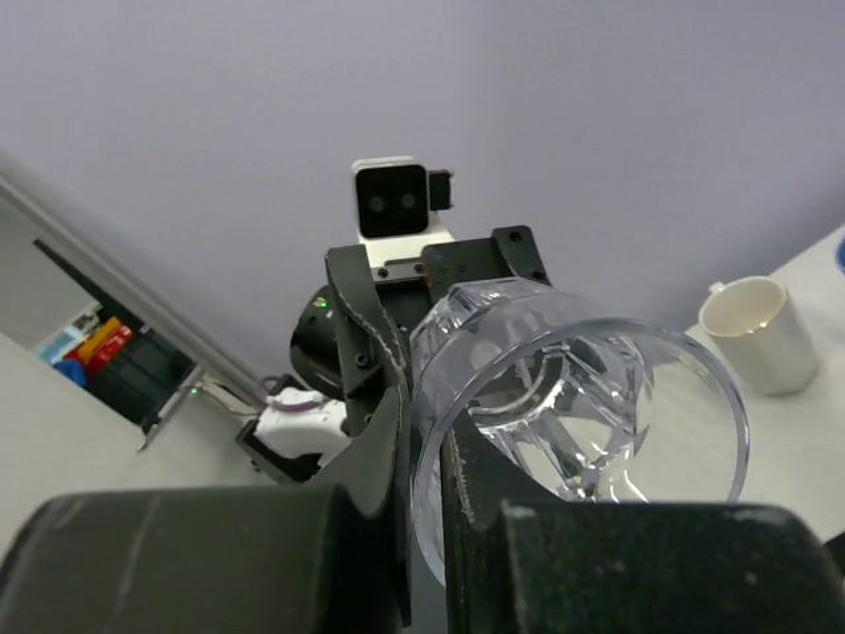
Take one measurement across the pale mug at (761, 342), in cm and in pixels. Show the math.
Actual span ≈ 12.7 cm
Edge pixels: (731, 283), (786, 392)
Span in the image = √((786 - 731)² + (392 - 283)²) = 122 px
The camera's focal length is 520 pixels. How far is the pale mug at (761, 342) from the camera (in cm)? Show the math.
Distance = focal length × actual span / span in the image = 520 × 12.7 / 122 = 54.1 cm
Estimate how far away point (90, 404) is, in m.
2.606
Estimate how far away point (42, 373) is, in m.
2.528
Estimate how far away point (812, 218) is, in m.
0.688
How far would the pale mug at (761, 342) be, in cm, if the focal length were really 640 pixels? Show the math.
Distance = focal length × actual span / span in the image = 640 × 12.7 / 122 = 66.6 cm
